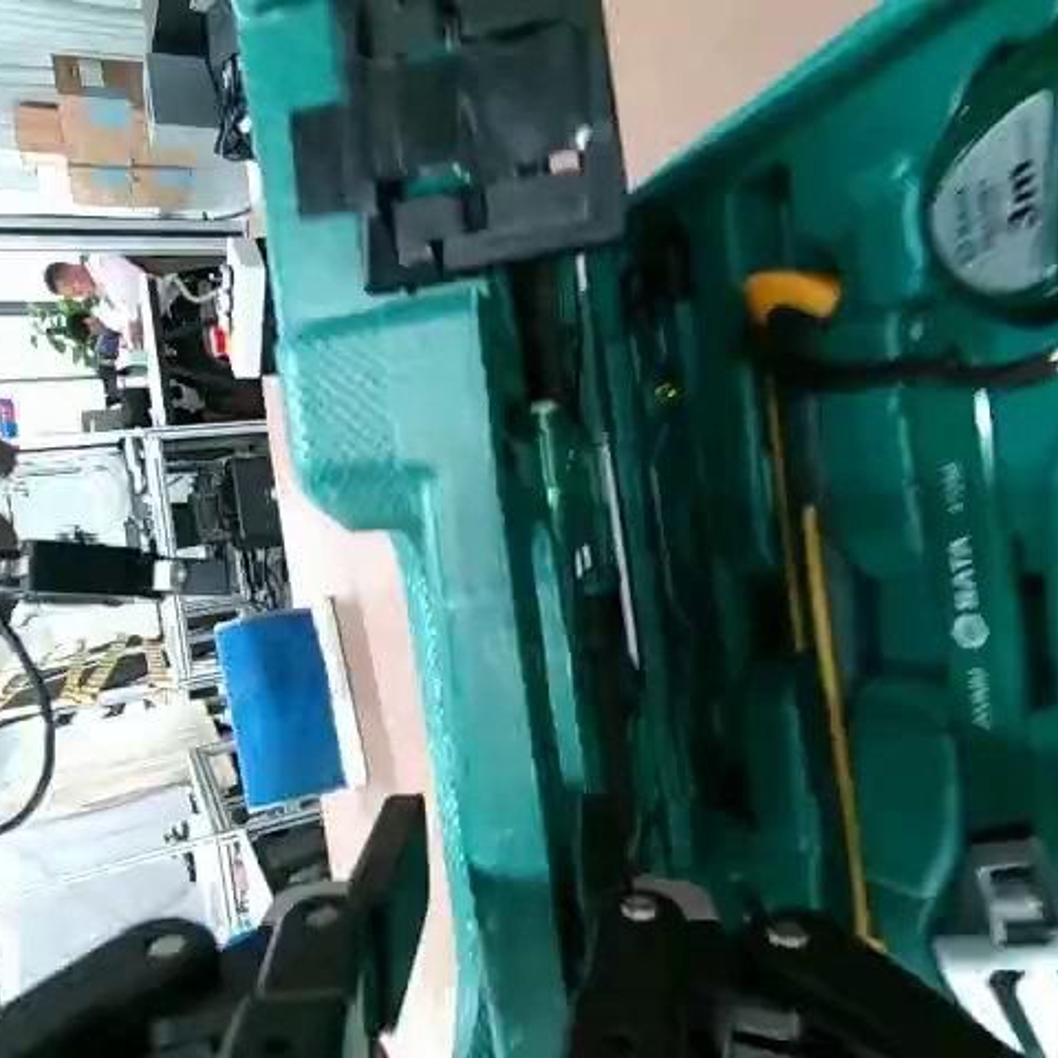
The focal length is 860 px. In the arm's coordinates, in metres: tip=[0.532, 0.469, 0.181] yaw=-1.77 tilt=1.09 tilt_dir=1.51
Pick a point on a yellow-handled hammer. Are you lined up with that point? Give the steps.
Yellow-handled hammer: pixel (814, 532)
Spot straight below the gripper: (1014, 674)
Gap right in the picture ≈ -0.074 m
Gap up in the picture ≈ 0.023 m
Picture right, in the arm's axes = (cos(yaw), sin(yaw)) = (cos(-1.77), sin(-1.77)) = (-0.198, -0.980)
Picture up, in the arm's axes = (-sin(yaw), cos(yaw)) = (0.980, -0.198)
Move = gap right × picture right + gap up × picture up = -0.074 × (-0.198, -0.980) + 0.023 × (0.980, -0.198) = (0.037, 0.068) m
New position = tip + move = (0.532, 0.469) + (0.037, 0.068) = (0.569, 0.537) m
Distance to move = √(0.037² + 0.068²) = 0.077 m
Lined up (within 0.02 m)? 0.077 ≥ 0.02, so no
